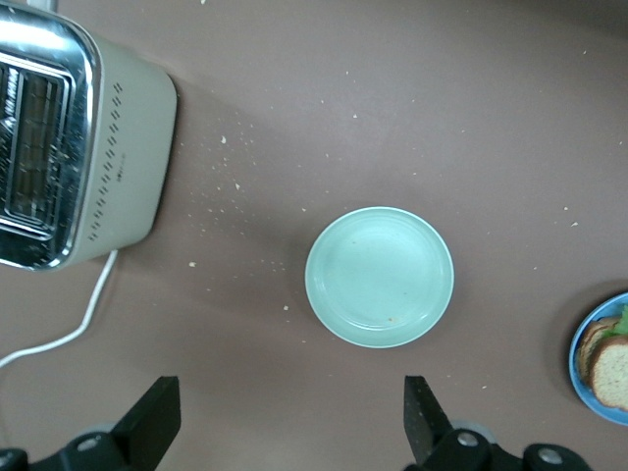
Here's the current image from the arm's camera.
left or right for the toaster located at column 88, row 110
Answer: Left, that's it.
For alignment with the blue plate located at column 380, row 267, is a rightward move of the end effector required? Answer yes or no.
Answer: Yes
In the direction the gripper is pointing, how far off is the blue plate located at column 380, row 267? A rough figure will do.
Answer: Roughly 36 centimetres.
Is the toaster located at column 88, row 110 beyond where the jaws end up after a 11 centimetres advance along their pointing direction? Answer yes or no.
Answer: Yes
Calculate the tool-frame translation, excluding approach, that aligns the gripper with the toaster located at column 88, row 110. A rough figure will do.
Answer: It's 20 centimetres left and 17 centimetres up.
